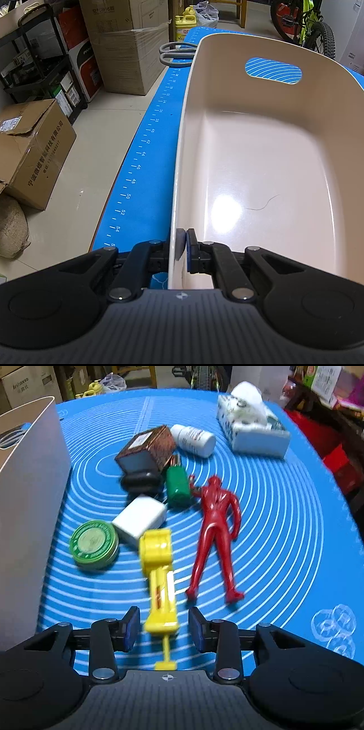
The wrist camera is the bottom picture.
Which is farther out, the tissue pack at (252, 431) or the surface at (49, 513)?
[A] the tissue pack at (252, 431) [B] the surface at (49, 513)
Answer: A
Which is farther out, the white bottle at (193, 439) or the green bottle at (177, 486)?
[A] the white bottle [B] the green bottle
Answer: A
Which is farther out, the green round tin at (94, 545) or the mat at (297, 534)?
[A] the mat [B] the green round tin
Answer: A
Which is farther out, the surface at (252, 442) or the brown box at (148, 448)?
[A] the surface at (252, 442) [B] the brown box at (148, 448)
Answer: A
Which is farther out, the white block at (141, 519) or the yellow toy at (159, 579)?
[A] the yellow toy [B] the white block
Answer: B
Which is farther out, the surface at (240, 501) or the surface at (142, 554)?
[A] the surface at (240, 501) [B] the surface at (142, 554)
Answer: A
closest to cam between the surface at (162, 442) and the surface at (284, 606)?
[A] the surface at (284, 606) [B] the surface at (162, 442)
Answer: A
